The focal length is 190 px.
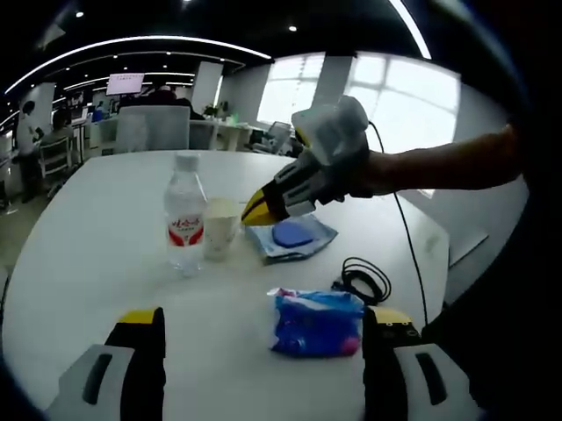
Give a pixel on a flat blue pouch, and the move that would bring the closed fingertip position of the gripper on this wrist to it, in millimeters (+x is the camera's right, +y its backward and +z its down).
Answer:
(294,237), offset (48, -259, -22)

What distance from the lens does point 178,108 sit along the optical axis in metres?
0.890

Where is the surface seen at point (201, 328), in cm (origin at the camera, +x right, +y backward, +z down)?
(-8.9, -19.6, 13.2)

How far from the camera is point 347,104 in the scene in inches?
5.68

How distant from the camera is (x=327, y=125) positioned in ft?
0.539

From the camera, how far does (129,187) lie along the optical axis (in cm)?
43.3

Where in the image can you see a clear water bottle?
(185,225)

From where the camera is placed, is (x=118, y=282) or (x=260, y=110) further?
(x=260, y=110)

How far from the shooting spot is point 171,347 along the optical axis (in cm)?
16.1

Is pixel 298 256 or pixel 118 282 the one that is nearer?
pixel 118 282

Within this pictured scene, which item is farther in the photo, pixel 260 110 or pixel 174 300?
pixel 260 110

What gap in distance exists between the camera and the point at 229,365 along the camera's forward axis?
0.165 metres

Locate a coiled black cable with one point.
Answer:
(364, 281)

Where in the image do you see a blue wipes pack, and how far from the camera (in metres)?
(316, 323), 0.206 metres

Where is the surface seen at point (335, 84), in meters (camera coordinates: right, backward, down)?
(1.101, -2.475, -2.440)

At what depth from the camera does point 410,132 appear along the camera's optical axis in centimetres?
171.7

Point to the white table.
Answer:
(88,219)

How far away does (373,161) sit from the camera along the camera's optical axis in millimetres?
193

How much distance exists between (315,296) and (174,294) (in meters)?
0.199

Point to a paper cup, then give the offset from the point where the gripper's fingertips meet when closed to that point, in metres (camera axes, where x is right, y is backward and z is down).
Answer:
[219,226], offset (-0.074, -0.141, -0.045)

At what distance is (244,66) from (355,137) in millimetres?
6336

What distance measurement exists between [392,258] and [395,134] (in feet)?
7.890

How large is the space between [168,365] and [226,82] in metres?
7.314
